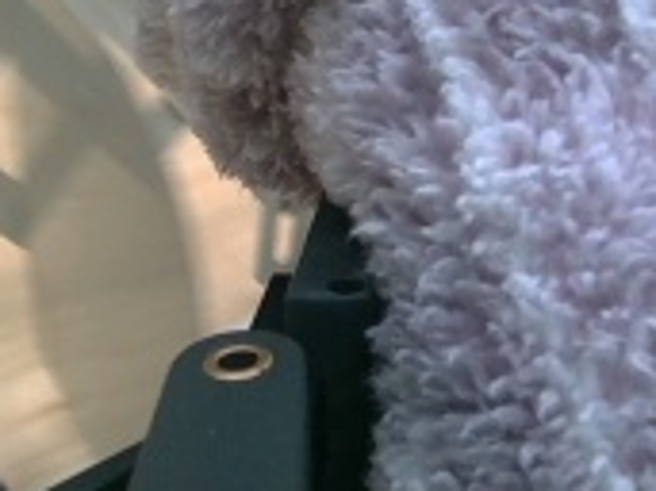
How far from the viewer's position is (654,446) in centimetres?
6.7

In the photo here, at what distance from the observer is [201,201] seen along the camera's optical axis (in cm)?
36.2

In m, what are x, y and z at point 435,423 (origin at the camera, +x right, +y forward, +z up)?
(0.009, 0.072, -0.015)

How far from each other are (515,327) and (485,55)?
0.075 feet

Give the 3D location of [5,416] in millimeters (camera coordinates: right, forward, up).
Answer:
(-96, 269, -51)

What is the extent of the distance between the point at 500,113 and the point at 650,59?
13 mm

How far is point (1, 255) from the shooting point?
324 mm

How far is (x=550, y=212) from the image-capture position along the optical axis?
66mm

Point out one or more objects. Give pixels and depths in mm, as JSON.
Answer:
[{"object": "towel", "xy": [542, 201], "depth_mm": 67}]

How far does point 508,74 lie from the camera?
0.068 meters

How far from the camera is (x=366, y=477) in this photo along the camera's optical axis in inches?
3.18

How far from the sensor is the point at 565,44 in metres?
0.067

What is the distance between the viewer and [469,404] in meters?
0.070
